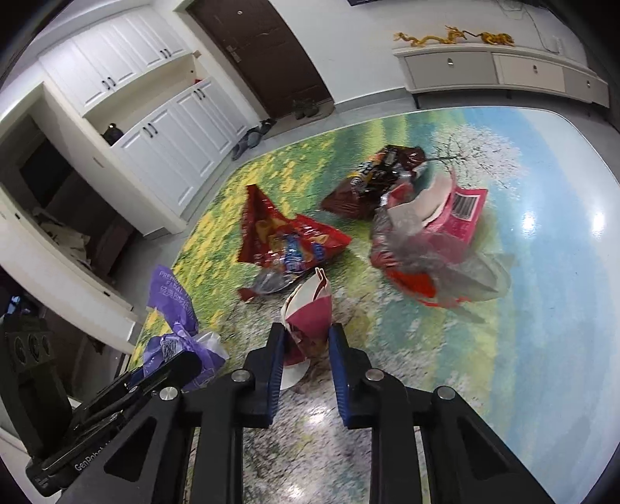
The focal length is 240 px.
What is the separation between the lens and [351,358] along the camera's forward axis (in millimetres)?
89

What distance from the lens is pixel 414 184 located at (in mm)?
183

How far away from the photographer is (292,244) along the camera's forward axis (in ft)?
0.575

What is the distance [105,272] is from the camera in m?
2.353

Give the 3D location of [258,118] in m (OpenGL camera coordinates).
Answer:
(-0.537, 1.705, -2.256)

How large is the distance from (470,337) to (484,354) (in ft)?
0.043

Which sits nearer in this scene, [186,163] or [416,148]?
[416,148]

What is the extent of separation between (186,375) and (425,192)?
19.2cm

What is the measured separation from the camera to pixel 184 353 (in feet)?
0.430

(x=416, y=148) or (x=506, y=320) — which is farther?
(x=416, y=148)

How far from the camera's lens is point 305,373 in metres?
0.140

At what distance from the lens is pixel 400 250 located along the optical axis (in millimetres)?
117

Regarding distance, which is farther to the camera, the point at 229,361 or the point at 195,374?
the point at 229,361

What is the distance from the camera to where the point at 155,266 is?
66.75 inches

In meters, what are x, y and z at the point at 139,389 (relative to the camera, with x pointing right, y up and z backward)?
(-0.097, -0.070, -0.101)

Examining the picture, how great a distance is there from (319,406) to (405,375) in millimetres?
53

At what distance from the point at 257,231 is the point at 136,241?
11.173 ft
